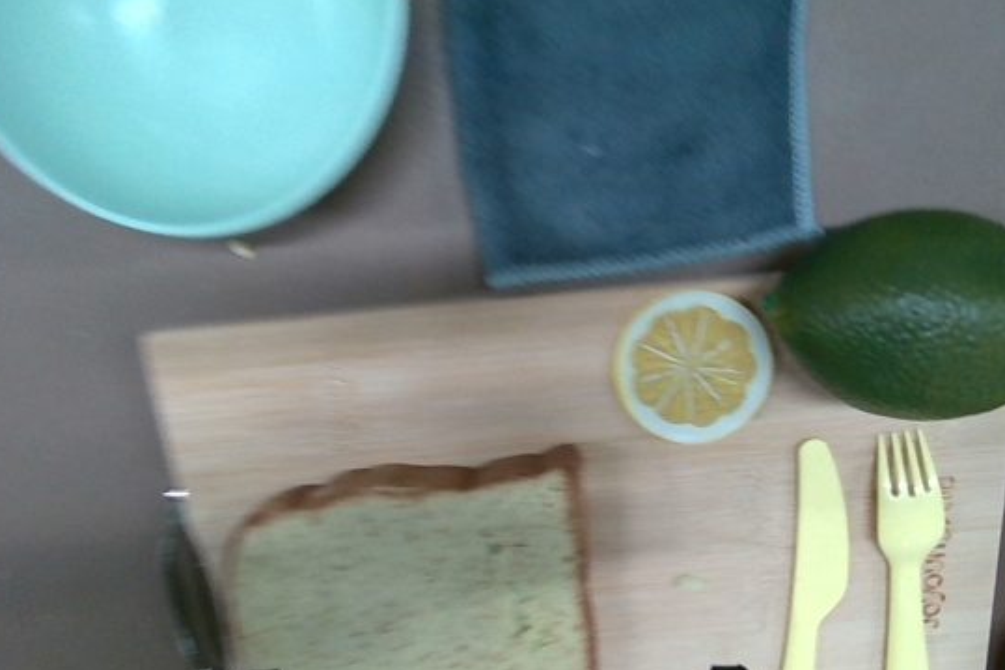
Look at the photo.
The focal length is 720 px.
**Estimate the lemon slice's real width, not how big it looks in the image.
A: 29 mm B: 117 mm C: 58 mm**
C

**Which of the fork and the green fruit seen at (925, 314) is the camera farther from?
A: the fork B: the green fruit**
A

**Taking depth into account, what's the distance between the green fruit seen at (925, 314) and the yellow knife seen at (823, 525)?
A: 111 mm B: 76 mm**
A

